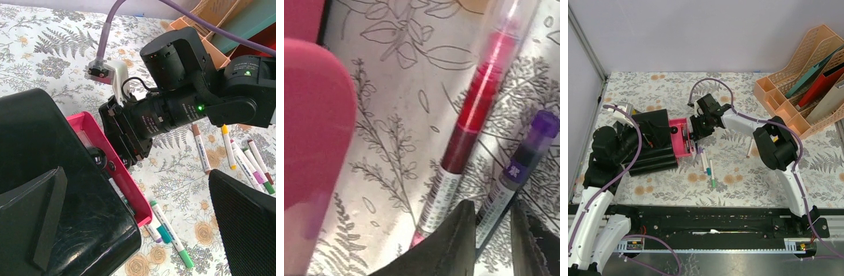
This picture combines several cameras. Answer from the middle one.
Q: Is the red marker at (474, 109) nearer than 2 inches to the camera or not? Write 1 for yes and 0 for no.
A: 0
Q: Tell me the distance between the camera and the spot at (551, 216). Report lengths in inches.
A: 5.5
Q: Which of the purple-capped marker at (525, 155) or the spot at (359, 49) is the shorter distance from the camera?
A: purple-capped marker at (525, 155)
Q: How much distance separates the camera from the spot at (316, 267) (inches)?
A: 8.7
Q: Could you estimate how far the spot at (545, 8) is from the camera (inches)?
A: 4.9
